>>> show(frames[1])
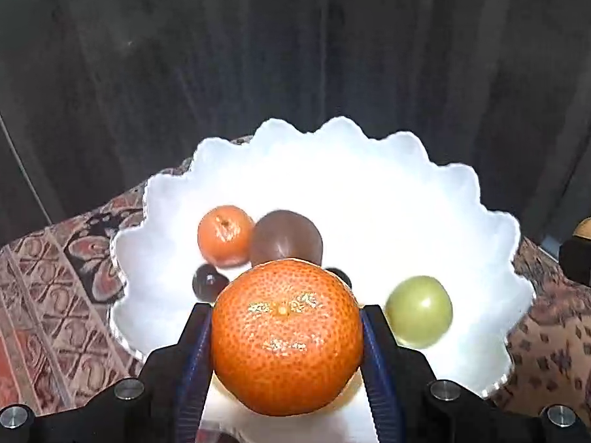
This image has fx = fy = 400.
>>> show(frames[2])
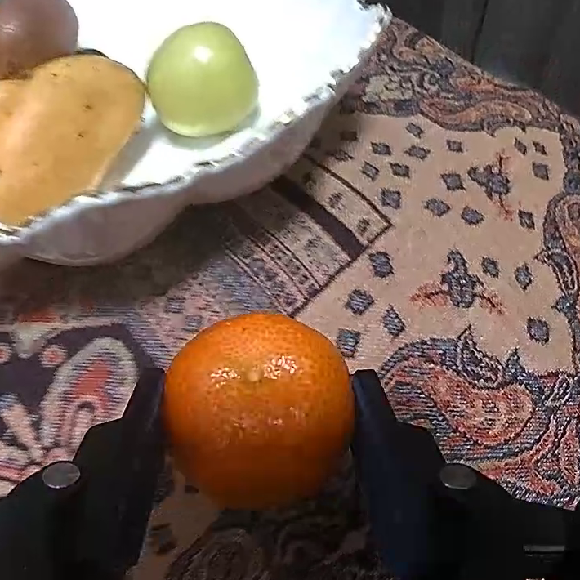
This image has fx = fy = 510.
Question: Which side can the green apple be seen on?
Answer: left

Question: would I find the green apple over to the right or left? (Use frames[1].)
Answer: right

